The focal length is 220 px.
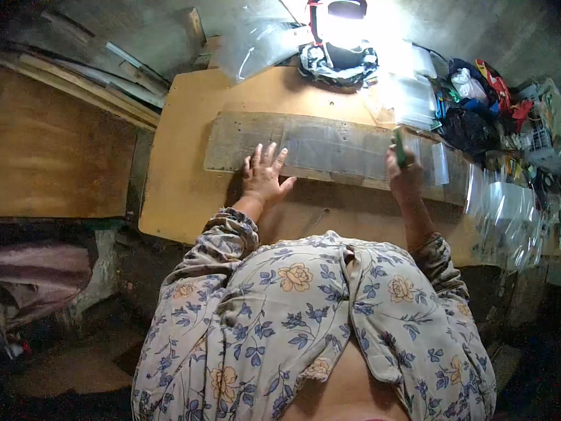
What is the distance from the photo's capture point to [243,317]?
0.187 metres

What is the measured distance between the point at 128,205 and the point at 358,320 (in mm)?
2202

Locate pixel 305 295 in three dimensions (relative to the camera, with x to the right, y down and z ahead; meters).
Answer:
(0.024, 0.083, 0.200)

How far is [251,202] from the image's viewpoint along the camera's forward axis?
42.1 centimetres

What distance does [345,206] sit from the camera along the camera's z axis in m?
0.469

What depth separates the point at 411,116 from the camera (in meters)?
0.481

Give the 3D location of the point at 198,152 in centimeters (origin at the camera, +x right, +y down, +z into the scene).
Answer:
(-22.0, -15.5, 53.6)

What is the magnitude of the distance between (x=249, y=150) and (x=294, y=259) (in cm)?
33.7

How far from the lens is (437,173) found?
17.12 inches

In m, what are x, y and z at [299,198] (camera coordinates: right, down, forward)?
(0.043, -0.026, 0.491)

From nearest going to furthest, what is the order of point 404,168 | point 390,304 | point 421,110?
1. point 390,304
2. point 404,168
3. point 421,110

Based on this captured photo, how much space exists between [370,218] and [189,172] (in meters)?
0.461

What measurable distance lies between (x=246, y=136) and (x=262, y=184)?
15.0 centimetres

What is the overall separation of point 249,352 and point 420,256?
0.308 metres

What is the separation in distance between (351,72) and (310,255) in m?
0.508

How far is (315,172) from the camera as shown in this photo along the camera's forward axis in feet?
1.553

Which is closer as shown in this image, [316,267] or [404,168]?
[316,267]

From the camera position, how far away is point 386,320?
175 mm

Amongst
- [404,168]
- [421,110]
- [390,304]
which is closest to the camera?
[390,304]

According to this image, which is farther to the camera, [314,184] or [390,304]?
[314,184]

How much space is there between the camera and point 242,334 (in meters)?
0.169

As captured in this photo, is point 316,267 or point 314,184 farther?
point 314,184

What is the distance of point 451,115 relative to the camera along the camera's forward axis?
0.445m
